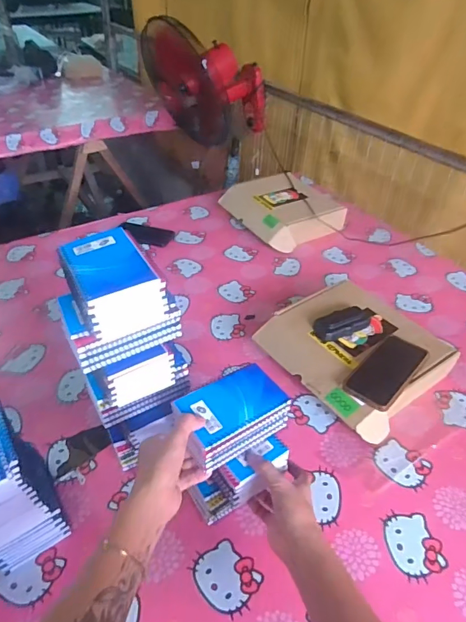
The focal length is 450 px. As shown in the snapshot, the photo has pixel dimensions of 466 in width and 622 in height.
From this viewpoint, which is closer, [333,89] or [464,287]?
[464,287]

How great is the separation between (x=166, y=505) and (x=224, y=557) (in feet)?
0.62

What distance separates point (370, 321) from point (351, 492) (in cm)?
32.7

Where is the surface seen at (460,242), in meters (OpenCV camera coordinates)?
(0.648, -0.195, 1.270)

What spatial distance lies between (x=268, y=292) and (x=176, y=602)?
0.67 m

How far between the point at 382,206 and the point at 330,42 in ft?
2.52

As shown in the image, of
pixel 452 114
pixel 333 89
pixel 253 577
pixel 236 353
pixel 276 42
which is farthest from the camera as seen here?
pixel 276 42

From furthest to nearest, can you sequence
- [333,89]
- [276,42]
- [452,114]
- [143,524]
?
1. [276,42]
2. [333,89]
3. [452,114]
4. [143,524]

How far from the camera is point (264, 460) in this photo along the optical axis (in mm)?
572

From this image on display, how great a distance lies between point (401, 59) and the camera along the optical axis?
4.902ft

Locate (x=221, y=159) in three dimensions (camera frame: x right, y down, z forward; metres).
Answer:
(-0.055, -0.710, 2.085)

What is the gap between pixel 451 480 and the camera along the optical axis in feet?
2.28

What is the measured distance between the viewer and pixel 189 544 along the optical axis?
2.025 ft

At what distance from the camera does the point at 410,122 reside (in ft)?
4.98

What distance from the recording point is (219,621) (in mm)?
549

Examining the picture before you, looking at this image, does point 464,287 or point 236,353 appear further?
point 464,287

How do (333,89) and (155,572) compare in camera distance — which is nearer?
(155,572)

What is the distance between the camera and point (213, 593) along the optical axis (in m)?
0.57

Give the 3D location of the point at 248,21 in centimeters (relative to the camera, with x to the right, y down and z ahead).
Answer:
(7.8, -143.0, 220.2)

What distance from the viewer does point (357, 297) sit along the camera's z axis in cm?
92.4

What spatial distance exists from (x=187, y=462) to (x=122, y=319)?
211 mm

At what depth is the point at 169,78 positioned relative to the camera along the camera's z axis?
64.94 inches

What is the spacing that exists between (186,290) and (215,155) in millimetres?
1235
